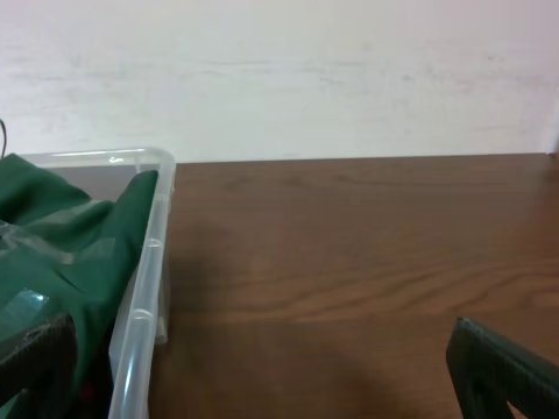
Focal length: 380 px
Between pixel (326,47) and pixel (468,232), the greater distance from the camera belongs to pixel (326,47).
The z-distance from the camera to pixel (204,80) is 54.9 cm.
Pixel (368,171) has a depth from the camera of 59.9 cm.
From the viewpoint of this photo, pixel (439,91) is 60.3 cm away.
